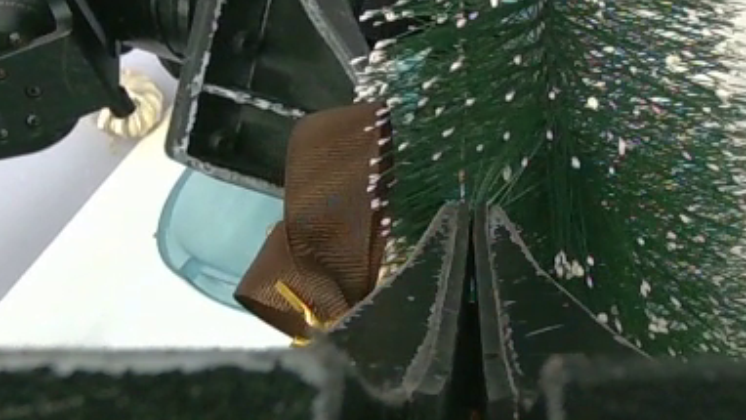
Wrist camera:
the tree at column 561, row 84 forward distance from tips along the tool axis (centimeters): 1.7
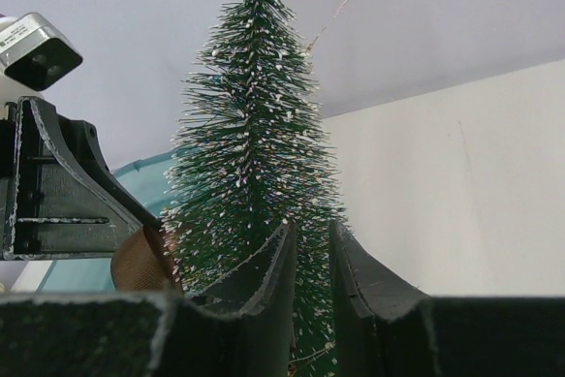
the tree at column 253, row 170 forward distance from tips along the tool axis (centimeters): 2.6
